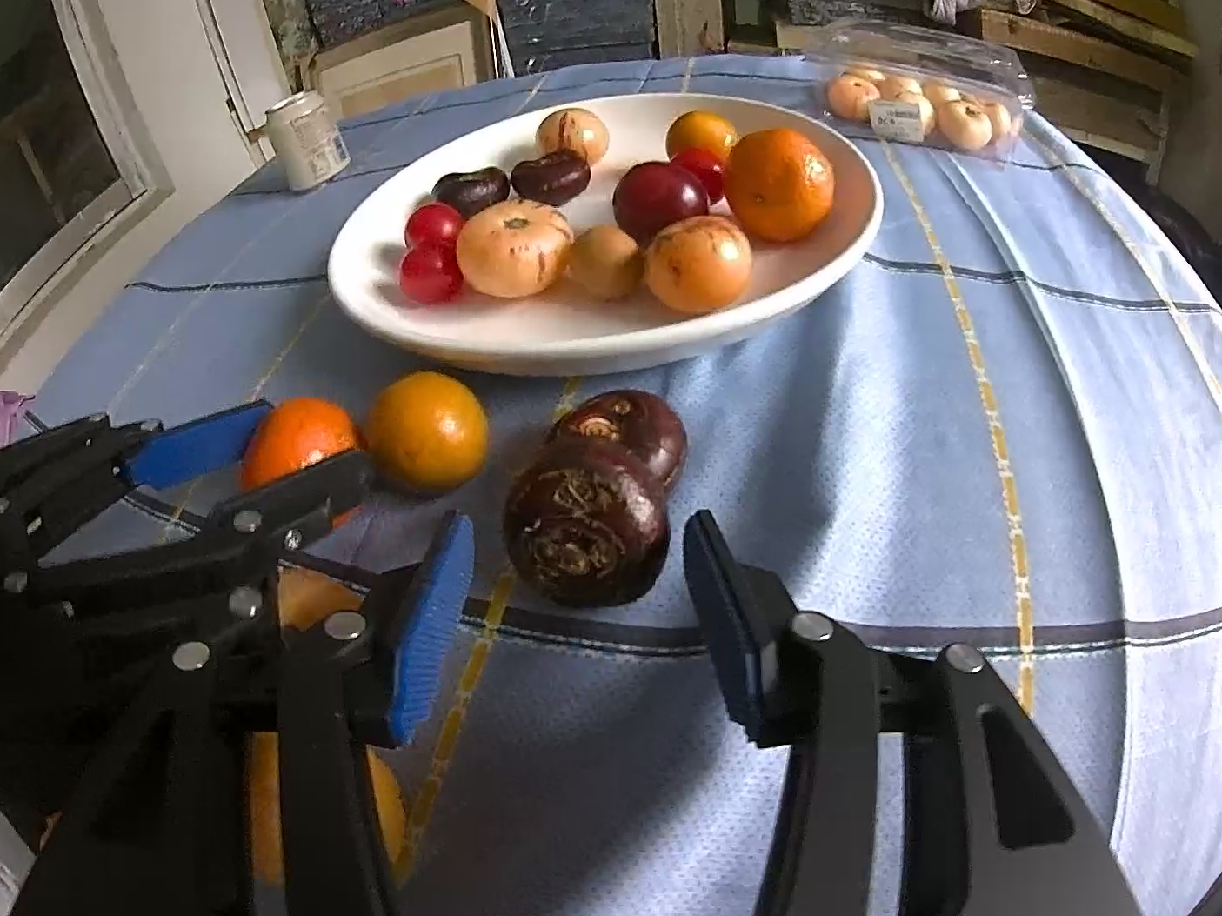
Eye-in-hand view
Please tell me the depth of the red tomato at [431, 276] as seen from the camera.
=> 21.0 cm
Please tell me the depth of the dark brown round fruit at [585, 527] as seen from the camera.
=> 11.4 cm
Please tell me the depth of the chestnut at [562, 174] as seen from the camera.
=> 26.2 cm
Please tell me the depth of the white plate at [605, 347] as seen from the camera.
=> 14.5 cm
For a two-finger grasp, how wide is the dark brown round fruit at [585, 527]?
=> 3.8 cm
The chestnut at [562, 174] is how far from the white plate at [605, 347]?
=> 15.5 cm
